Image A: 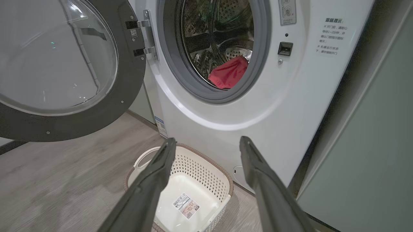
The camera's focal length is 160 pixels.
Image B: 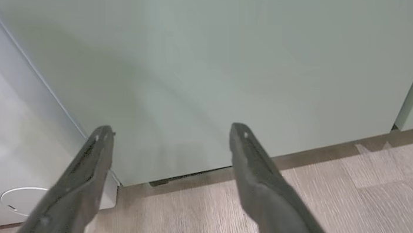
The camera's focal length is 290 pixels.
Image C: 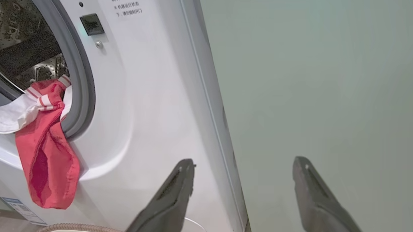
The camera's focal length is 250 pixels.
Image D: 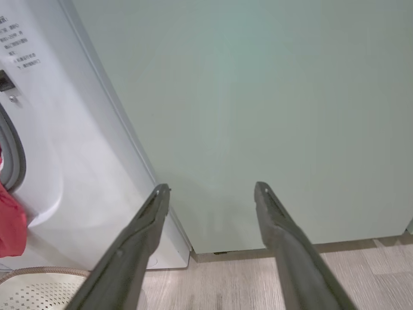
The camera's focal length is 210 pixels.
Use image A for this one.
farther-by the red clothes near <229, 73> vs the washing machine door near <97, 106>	8.8 cm
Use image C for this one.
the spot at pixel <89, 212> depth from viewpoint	55.8 cm
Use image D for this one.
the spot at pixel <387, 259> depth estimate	42.6 cm
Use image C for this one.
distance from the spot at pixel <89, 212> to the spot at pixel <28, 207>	21.0 cm
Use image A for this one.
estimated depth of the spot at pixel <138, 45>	46.5 cm
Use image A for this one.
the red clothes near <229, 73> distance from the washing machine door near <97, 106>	42.6 cm
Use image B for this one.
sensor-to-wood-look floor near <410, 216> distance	46.3 cm
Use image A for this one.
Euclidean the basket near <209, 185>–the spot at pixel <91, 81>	48.8 cm
